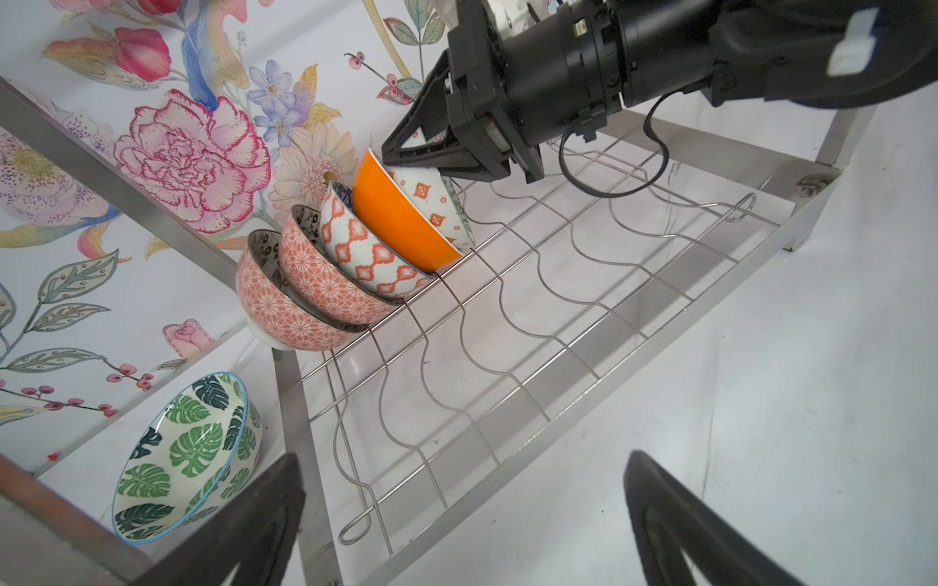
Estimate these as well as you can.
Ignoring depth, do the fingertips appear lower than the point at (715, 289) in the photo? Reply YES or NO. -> YES.
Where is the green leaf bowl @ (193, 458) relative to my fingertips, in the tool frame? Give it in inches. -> 10.1 in left, then 7.4 in down, then 5.7 in forward.
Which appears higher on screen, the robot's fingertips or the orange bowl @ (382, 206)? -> The orange bowl @ (382, 206).
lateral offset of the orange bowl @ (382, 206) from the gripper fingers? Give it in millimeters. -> 59 mm left.
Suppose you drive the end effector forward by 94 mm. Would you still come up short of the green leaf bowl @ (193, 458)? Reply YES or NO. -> YES.
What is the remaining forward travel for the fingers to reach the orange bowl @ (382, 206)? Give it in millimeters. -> 172 mm.
